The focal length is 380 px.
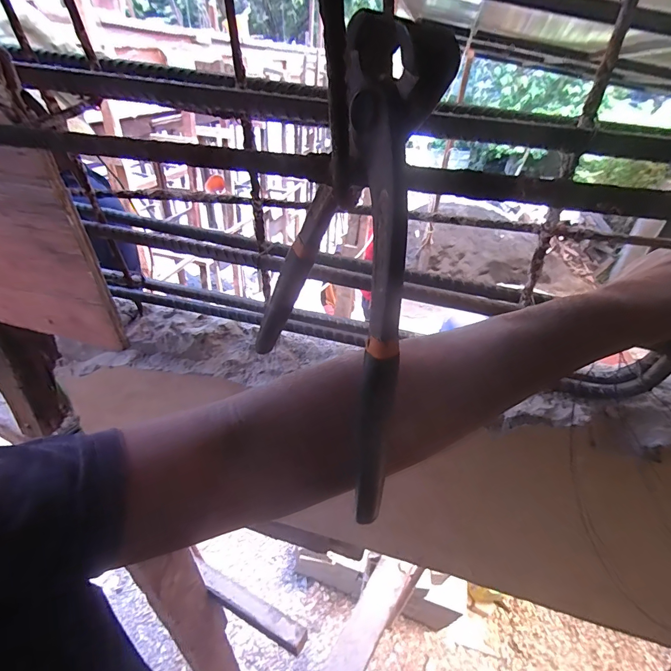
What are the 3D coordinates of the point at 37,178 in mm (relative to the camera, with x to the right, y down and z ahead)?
(-211, -111, 265)

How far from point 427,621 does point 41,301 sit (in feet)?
8.553

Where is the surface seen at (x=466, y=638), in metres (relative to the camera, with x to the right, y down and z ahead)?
(0.761, 1.766, 2.191)

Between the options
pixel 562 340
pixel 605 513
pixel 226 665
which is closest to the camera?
pixel 562 340

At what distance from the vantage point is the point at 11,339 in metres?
0.469

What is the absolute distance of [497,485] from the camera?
36.3 centimetres

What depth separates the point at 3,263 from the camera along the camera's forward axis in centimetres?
33.7

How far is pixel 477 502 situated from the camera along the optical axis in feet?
1.259

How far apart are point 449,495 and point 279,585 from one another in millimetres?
2352

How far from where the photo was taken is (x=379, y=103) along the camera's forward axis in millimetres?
123

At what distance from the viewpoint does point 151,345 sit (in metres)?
0.407

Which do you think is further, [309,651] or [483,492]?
[309,651]

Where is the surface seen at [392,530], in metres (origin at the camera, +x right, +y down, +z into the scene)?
(0.068, 0.231, 0.446)

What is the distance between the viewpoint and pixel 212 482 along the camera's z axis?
202 millimetres

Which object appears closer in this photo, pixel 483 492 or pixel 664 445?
pixel 664 445

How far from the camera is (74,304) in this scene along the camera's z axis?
0.347 meters

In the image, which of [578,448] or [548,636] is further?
[548,636]

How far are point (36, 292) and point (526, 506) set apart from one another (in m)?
0.509

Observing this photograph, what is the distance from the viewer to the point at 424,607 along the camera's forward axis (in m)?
1.960

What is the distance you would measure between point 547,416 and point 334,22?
304 mm

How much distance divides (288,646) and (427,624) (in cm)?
165.8

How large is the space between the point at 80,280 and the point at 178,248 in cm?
8.8

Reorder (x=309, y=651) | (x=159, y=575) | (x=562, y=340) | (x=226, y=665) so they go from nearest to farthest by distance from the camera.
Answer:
(x=562, y=340) < (x=159, y=575) < (x=226, y=665) < (x=309, y=651)
